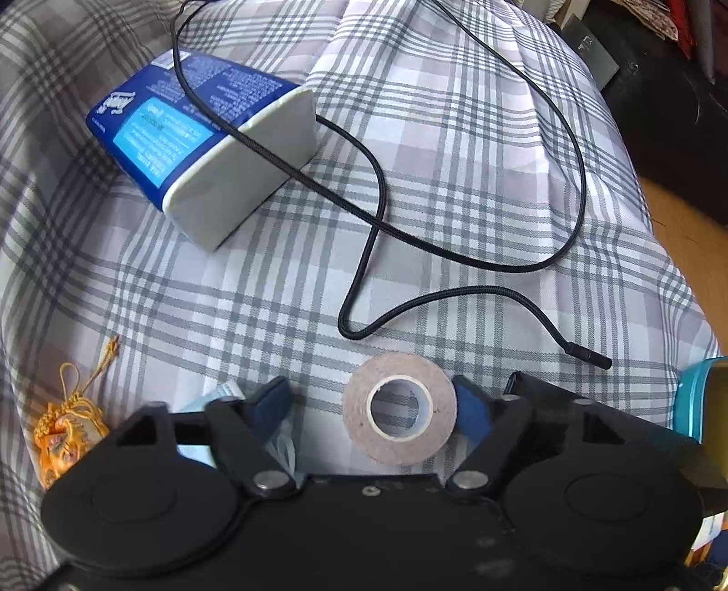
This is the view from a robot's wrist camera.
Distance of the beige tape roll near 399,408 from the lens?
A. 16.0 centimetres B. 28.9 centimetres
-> A
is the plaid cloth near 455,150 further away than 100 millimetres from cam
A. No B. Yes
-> B
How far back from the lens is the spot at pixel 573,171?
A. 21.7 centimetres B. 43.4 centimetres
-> A
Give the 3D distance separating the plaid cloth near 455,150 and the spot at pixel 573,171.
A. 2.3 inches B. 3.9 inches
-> B
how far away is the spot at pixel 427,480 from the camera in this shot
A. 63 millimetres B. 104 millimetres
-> A
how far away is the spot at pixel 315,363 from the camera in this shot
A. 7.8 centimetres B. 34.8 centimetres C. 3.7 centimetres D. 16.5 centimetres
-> D
